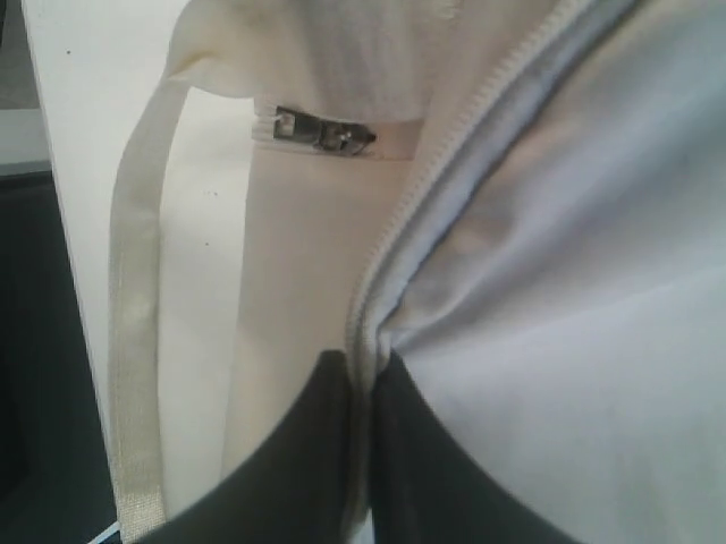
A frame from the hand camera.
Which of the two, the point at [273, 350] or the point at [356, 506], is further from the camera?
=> the point at [273, 350]
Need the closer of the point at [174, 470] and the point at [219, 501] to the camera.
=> the point at [219, 501]
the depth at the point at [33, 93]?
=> 9.6 inches
